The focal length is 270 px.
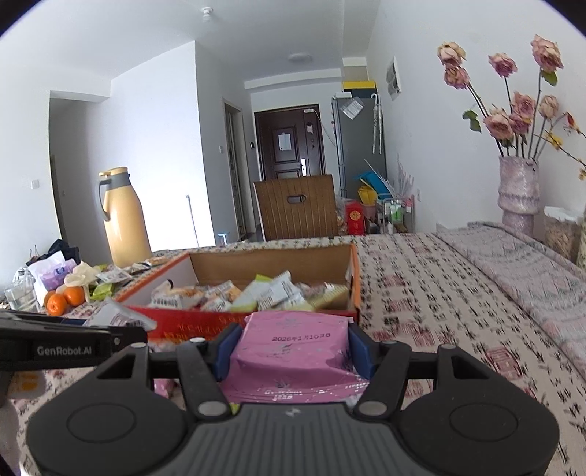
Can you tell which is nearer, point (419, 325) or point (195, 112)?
point (419, 325)

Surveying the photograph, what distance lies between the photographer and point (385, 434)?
0.152 ft

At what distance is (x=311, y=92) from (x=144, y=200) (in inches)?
129.87

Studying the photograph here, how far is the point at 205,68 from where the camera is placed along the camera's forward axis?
8.280ft

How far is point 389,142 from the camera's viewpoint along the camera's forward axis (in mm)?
2542

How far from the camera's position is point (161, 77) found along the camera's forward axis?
2329 millimetres

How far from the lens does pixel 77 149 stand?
272.3 cm

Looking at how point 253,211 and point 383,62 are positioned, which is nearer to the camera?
point 383,62

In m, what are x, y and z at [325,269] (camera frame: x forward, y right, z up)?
(0.477, 0.055, -0.008)

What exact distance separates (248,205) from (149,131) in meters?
1.948

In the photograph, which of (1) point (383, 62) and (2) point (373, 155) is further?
(2) point (373, 155)

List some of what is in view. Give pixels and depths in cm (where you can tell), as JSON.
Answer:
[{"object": "red cardboard box", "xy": [183, 324], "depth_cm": 29.5}, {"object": "glass", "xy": [20, 295]}, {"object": "pink snack packet", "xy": [293, 352], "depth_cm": 11.5}]

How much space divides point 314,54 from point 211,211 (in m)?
2.707

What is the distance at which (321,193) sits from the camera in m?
1.313

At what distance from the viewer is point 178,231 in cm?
295.6

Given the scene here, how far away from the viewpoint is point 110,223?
0.683 metres

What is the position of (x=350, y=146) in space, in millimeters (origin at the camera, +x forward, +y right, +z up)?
(2863, 645, 1346)

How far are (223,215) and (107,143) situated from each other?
1.914 metres
